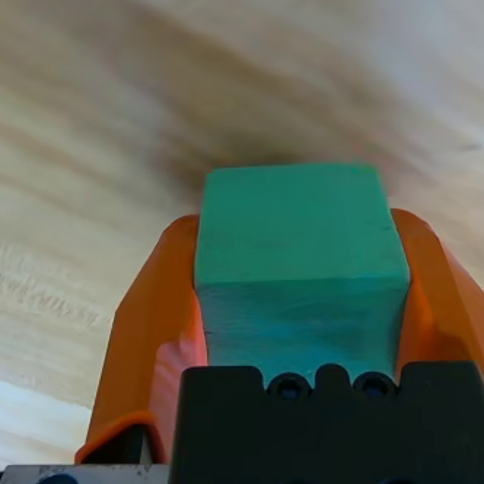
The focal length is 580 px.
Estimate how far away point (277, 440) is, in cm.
6.9
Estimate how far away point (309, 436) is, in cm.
6.9
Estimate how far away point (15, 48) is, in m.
0.128
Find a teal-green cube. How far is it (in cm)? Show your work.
Pixel: (299, 258)
Opposite edges: (195, 277), (408, 266)
Size in the image = sqrt((408 - 195)^2 + (277 - 266)^2) = 213 px
True size ≈ 4.0 cm
Depth = focal length * true size / size in the image = 580 * 4.0 / 213 = 10.9 cm
